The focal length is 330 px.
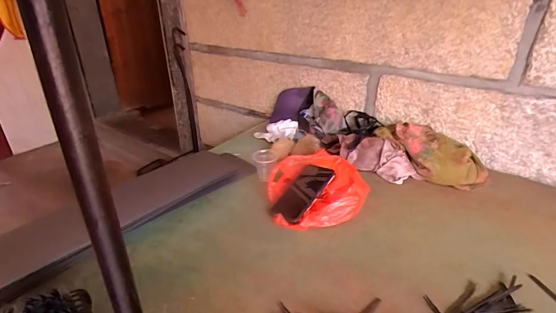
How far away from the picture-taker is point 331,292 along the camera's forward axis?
1.750 ft

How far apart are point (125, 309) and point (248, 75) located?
113.9cm

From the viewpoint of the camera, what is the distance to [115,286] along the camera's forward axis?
12.6 cm

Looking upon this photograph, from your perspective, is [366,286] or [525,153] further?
[525,153]

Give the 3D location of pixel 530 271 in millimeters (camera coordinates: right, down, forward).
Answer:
(428, 195, 565)

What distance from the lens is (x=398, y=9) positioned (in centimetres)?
91.7

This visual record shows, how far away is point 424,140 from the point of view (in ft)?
2.790

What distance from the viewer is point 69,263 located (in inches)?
22.35

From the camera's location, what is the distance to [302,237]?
659 millimetres

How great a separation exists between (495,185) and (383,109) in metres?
0.357

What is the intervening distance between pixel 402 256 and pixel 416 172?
288mm

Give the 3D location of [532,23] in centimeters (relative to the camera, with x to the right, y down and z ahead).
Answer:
(56.8, -29.6, 74.5)

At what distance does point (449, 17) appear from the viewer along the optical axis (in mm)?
850

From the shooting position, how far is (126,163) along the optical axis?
1817 mm

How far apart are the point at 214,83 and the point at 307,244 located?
2.757ft

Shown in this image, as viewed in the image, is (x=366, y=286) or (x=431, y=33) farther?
(x=431, y=33)

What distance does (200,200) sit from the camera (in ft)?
2.465

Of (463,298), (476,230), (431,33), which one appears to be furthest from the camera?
(431,33)

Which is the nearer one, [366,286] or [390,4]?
[366,286]

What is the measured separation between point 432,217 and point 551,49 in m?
0.461

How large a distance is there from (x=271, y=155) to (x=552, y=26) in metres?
0.685

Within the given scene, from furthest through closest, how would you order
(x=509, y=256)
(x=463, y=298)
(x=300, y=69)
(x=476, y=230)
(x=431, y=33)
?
(x=300, y=69) > (x=431, y=33) > (x=476, y=230) > (x=509, y=256) > (x=463, y=298)

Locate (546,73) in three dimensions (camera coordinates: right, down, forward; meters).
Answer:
(0.605, -0.186, 0.753)
